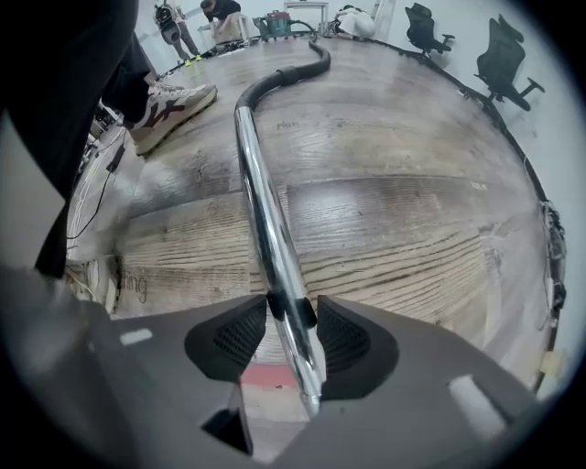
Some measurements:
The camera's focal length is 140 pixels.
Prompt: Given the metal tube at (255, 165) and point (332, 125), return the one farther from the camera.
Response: Point (332, 125), it's more distant.

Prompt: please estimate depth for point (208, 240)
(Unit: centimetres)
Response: 16.1cm from the camera.

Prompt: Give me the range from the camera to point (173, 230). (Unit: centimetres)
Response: Approximately 17.1cm.

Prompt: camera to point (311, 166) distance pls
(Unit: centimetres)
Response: It's about 17.9cm away.

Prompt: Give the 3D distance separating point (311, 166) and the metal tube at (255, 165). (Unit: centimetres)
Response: They're about 8.0cm apart.

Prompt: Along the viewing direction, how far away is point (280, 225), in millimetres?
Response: It's 136mm away.

